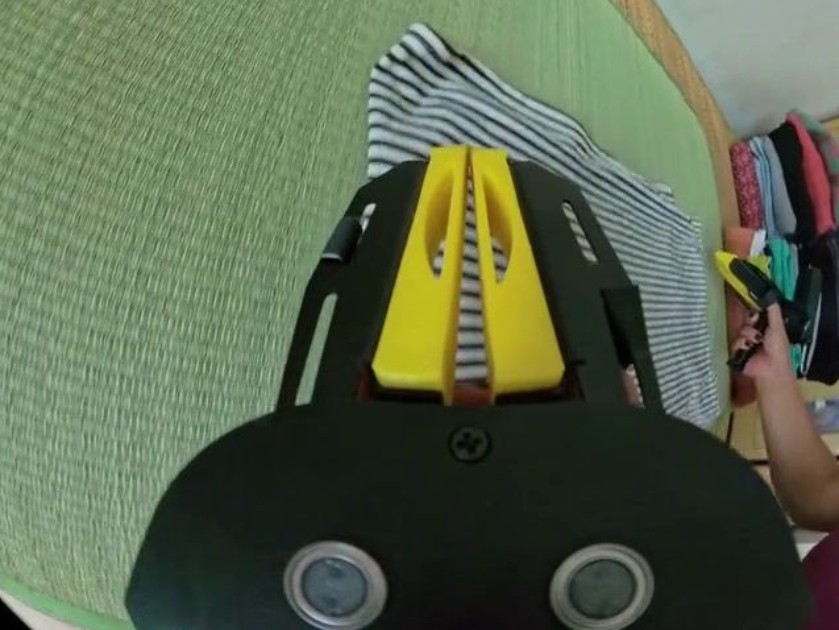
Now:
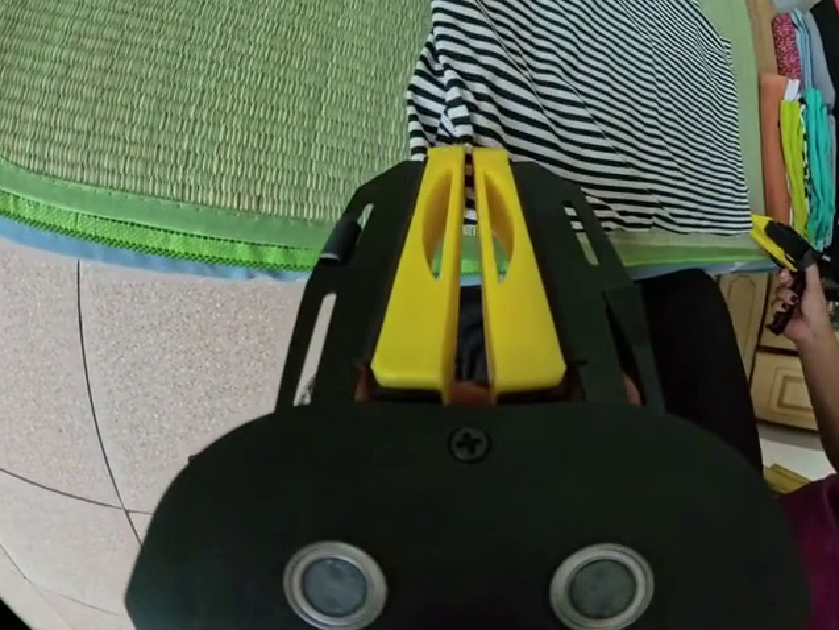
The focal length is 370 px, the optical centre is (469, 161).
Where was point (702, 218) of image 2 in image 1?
hidden
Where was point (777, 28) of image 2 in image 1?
[736, 158]
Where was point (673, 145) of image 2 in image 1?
hidden
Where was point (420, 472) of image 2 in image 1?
on the gripper
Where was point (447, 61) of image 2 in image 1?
hidden
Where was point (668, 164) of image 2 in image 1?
hidden
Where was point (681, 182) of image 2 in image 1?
hidden
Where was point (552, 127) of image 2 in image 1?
hidden
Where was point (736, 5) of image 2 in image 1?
[701, 158]
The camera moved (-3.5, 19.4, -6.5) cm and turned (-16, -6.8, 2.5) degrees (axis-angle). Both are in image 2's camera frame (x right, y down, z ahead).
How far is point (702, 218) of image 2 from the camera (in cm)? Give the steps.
Same point in image 1: hidden, so can't triangulate
Depth ≈ 58.2 cm
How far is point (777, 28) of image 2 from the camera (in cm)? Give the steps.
Same point in image 1: (736, 158)
Lens distortion: too large to triangulate
Depth ≈ 132.6 cm
